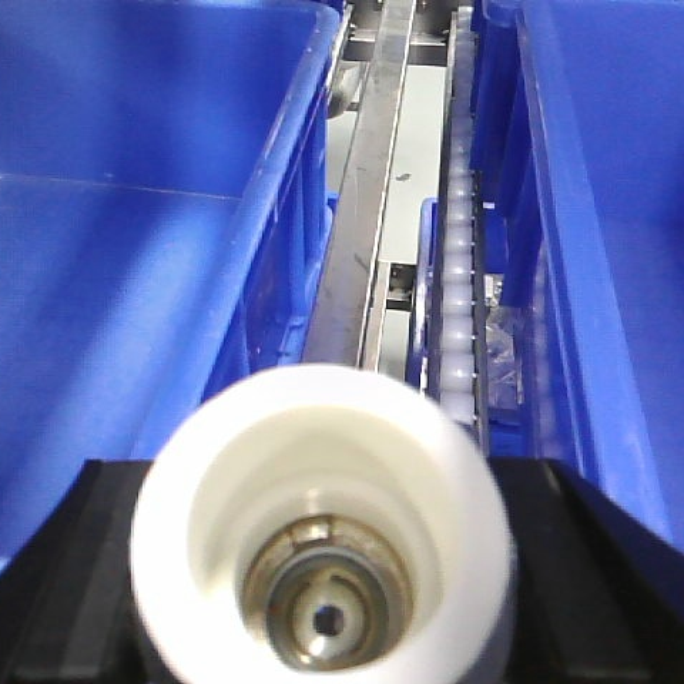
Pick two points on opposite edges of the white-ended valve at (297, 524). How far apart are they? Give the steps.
Physical size ≈ 4.4 cm
Edges: (133, 524), (506, 524)
Size in pixels = 506 − 133 = 373 px
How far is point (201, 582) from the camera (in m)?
0.084
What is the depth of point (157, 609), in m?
0.074
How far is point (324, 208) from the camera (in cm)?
54.2
